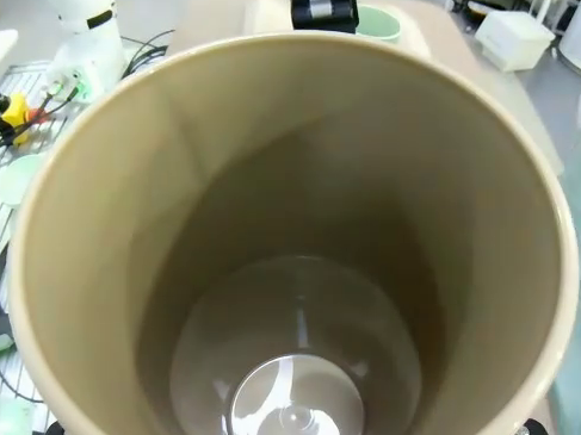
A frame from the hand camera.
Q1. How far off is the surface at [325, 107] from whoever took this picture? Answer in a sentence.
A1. Along the camera's viewing axis, the surface at [325, 107] is 11.6 cm out.

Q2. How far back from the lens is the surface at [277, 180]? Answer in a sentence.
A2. The distance from the camera to the surface at [277, 180] comes out to 13.1 cm.

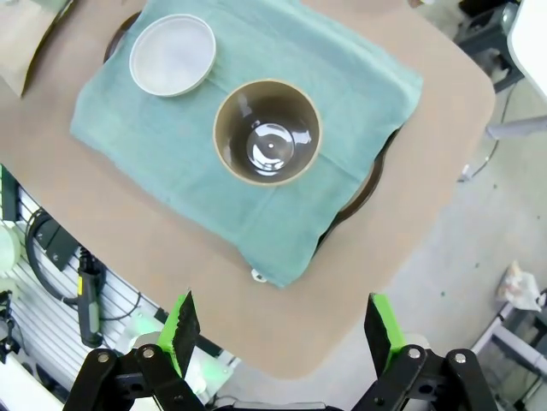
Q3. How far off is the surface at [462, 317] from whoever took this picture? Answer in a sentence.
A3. Along the camera's viewing axis, the surface at [462, 317] is 138.5 cm out.

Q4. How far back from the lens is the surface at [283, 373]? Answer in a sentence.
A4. The distance from the camera to the surface at [283, 373] comes out to 44.5 cm.

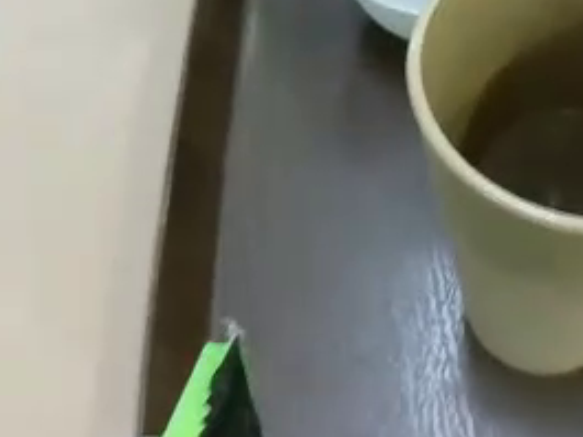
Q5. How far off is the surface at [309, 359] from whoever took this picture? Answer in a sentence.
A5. Along the camera's viewing axis, the surface at [309, 359] is 32.1 cm out.

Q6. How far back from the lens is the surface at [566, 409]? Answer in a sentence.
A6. The distance from the camera to the surface at [566, 409] comes out to 28.8 cm.

